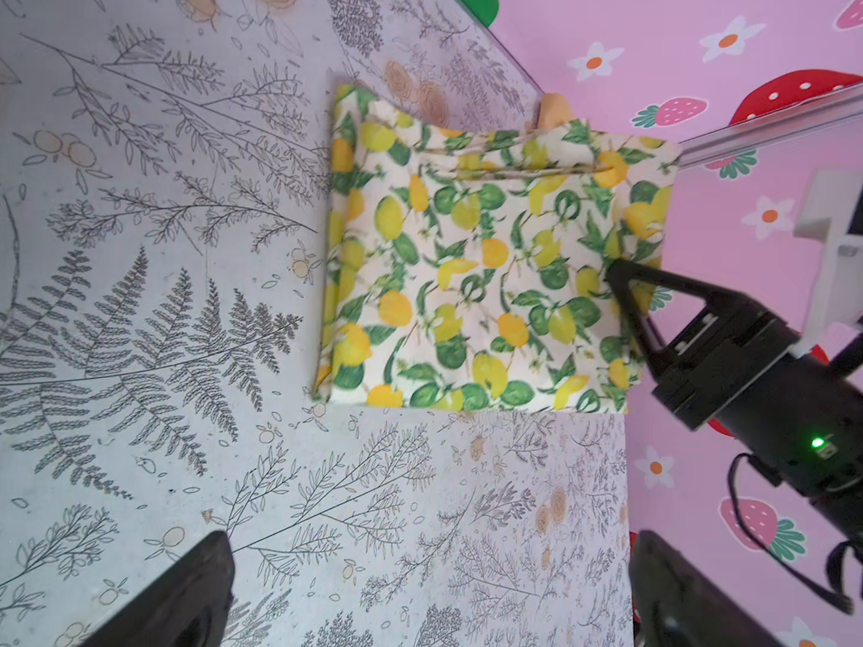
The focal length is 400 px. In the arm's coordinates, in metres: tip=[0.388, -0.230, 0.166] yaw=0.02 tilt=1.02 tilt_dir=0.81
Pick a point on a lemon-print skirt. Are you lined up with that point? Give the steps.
Lemon-print skirt: pixel (480, 225)
Going straight down, the gripper lands at: (201, 469)
Offset right in the image ≈ 0.151 m
Offset up in the image ≈ 0.143 m
Image right, in the arm's axes = (cos(yaw), sin(yaw)) = (cos(0.02), sin(0.02)) = (1.000, 0.020)
Image up, in the arm's axes = (-sin(yaw), cos(yaw)) = (-0.020, 1.000)
Move = offset right * image right + offset up * image up = 0.151 * (1.000, 0.020) + 0.143 * (-0.020, 1.000) = (0.148, 0.146) m
Target = tip + move = (0.388, -0.230) + (0.148, 0.146) = (0.536, -0.084) m
Length of the move = sqrt(0.148^2 + 0.146^2) = 0.208 m
Lined up (within 0.02 m)? 0.208 >= 0.02, so no
